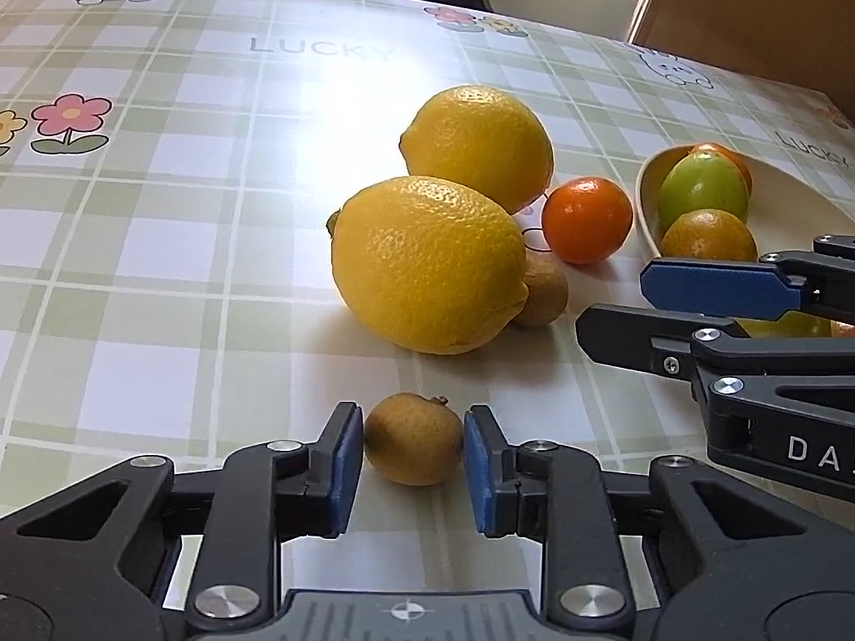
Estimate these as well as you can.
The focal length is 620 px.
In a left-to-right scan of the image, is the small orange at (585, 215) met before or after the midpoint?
After
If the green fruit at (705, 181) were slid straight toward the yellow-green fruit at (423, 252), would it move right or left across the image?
Left
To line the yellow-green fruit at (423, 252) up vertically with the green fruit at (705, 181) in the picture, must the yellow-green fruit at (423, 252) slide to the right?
Yes
